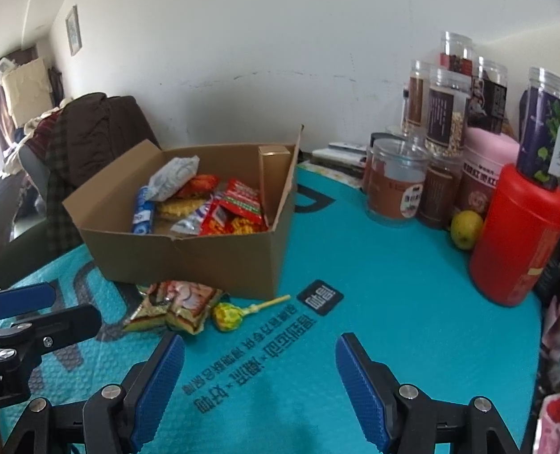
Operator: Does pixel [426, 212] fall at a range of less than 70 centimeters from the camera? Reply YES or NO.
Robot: YES
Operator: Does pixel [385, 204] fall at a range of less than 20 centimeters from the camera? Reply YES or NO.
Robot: NO
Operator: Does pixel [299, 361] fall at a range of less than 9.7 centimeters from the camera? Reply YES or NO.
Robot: NO
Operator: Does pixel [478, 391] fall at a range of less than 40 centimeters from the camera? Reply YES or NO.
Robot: YES
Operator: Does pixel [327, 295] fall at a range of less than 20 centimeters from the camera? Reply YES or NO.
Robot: NO
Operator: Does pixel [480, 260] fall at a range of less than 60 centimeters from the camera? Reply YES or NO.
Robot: YES
